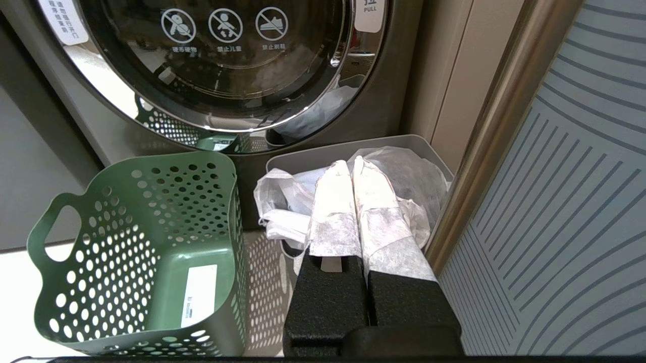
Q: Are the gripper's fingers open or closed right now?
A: The gripper looks closed, with its two fingers side by side.
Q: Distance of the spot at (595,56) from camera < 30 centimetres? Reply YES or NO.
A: YES.
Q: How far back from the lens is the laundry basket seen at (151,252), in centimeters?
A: 78.8 centimetres.
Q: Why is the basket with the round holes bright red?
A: It isn't red; the basket with the round holes is green.
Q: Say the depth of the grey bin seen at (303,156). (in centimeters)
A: 70.3 centimetres.
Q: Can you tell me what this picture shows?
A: A gripper with white-wrapped fingertips reaches toward a grey container holding plastic bags, next to a green basket and in front of a front-loading machine with a round door.
